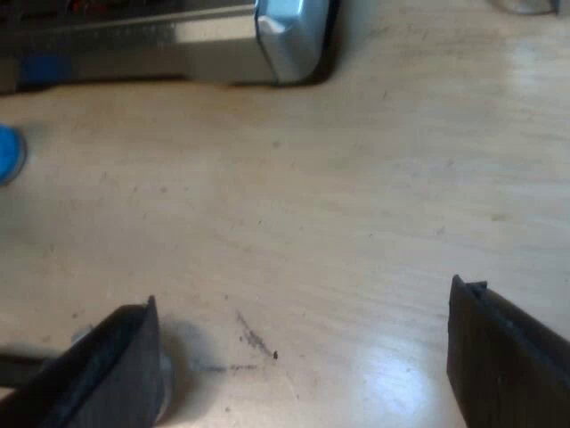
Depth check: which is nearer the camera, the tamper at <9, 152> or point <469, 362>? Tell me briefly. Going with point <469, 362>.
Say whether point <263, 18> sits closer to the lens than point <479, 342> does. No
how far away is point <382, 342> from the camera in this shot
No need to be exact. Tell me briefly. 28 cm.
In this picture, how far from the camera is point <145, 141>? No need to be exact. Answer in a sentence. The camera is 38 cm from point <145, 141>.
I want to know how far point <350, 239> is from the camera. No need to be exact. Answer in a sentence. It's about 30 cm away.
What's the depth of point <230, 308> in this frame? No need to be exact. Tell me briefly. Estimated at 32 cm.
